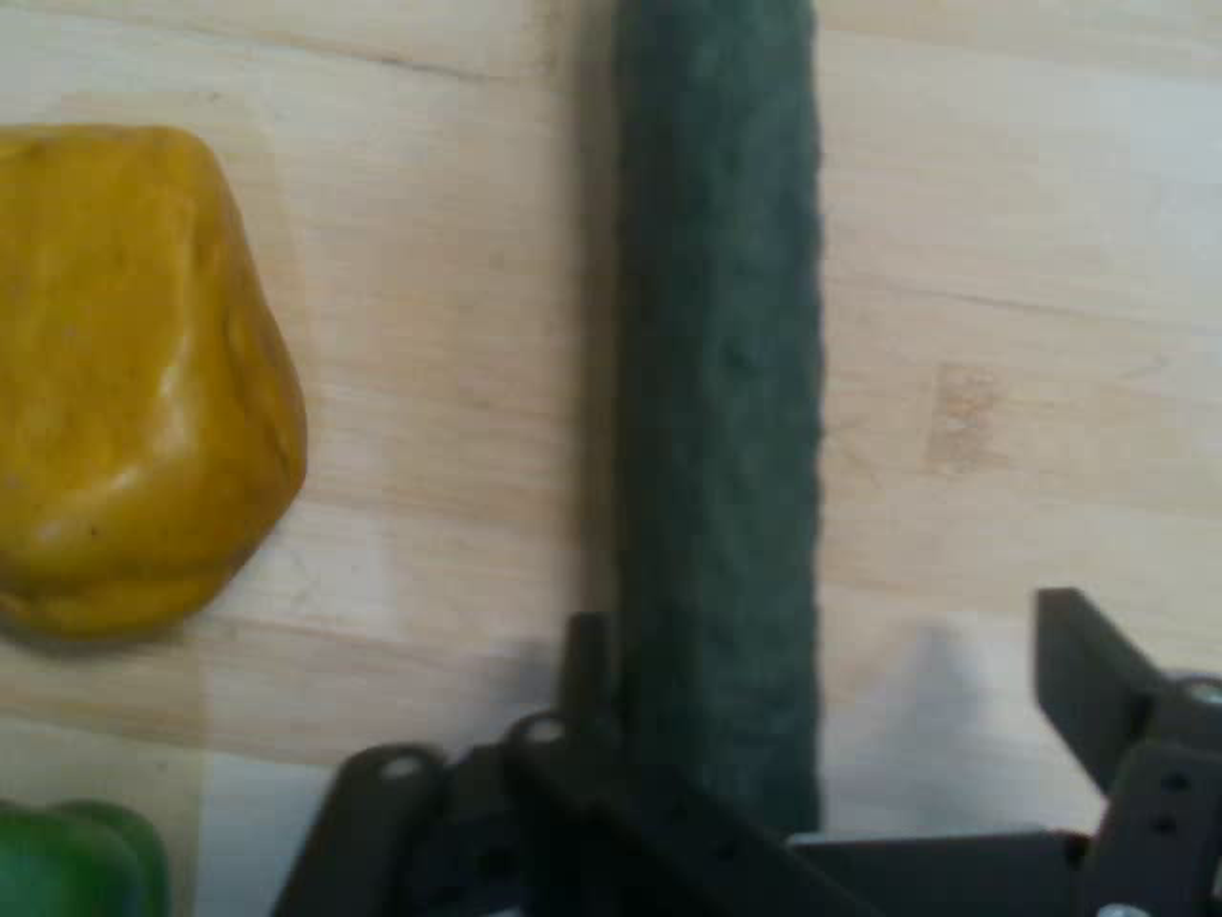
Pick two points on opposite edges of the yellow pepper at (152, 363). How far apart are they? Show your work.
Physical size: about 8.7 cm
Opposite edges: (152, 127), (152, 635)
Size in the image = 635 - 127 = 508 px
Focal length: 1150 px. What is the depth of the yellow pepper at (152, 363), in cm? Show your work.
Distance = focal length * physical size / size in the image = 1150 * 8.7 / 508 = 19.7 cm
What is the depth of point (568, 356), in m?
0.23
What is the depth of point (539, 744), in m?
0.13
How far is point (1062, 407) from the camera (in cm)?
23.4
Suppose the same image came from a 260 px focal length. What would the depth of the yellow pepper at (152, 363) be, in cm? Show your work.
Distance = focal length * physical size / size in the image = 260 * 8.7 / 508 = 4.5 cm
